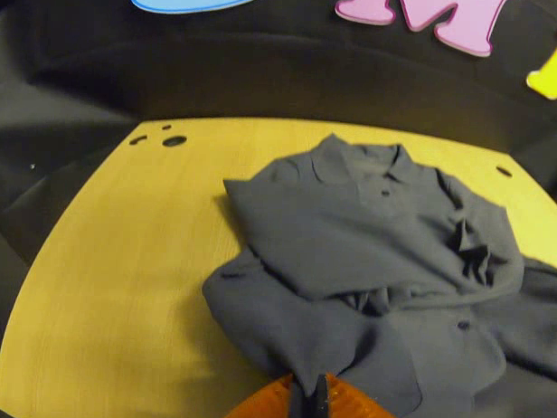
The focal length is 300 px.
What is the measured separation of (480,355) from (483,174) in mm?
579

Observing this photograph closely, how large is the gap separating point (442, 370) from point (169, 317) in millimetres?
281

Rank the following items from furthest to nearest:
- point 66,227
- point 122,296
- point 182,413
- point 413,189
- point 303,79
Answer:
point 303,79 > point 413,189 > point 66,227 > point 122,296 > point 182,413

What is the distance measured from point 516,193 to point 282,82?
643mm

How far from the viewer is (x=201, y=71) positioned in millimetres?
544

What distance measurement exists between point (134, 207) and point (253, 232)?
235 mm

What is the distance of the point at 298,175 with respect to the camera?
1.536 ft

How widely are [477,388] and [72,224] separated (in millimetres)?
589

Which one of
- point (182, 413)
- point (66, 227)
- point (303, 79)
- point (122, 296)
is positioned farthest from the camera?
point (303, 79)

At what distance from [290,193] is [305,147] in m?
0.263

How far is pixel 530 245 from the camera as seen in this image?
40.9 cm

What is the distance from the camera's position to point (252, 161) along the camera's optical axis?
54.1 cm

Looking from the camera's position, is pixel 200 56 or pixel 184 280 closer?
pixel 184 280

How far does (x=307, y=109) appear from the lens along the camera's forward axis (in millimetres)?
655

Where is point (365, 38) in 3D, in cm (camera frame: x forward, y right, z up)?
(47.3, 15.7, 40.1)

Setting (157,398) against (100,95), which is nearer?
(157,398)

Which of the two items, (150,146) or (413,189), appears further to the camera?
(150,146)

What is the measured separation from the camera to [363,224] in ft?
1.049

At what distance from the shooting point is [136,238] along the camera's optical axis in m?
0.371

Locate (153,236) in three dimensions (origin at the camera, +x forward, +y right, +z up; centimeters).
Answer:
(37.5, -17.5, -3.8)

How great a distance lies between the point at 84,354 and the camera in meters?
0.225

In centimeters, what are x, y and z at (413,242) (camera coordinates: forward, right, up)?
(30.2, 15.3, -3.9)

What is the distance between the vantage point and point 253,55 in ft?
1.705
